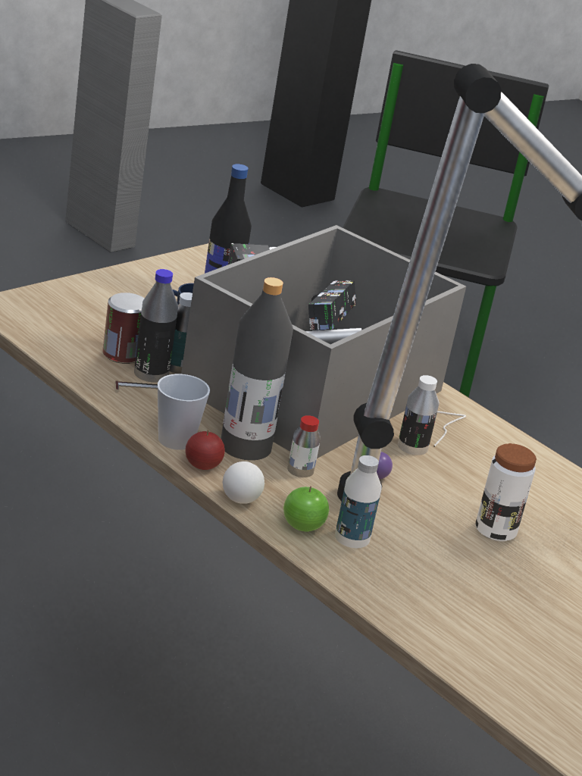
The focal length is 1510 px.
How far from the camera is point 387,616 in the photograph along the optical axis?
2215 mm

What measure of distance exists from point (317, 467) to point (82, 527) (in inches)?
40.44

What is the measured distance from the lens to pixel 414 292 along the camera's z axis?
2269 mm

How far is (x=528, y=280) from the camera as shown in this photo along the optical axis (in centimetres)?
496.1

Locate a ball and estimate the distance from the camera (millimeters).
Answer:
(243, 482), 2366 millimeters

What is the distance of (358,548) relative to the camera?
235.2cm

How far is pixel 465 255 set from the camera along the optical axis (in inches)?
153.65

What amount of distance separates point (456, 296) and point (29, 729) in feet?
3.707

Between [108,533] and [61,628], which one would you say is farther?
[108,533]

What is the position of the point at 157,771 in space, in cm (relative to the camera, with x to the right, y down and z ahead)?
(-24.7, 70.6, 279.3)

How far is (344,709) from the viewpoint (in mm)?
3018

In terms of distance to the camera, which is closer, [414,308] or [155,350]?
[414,308]

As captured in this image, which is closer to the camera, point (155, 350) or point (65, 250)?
point (155, 350)

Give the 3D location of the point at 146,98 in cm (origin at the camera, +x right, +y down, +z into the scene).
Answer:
(-42.4, -85.0, 445.2)

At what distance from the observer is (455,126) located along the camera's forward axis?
2150 mm

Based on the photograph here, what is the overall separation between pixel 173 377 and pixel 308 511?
14.13 inches

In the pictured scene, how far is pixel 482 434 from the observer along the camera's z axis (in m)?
2.716

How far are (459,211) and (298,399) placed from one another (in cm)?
177.9
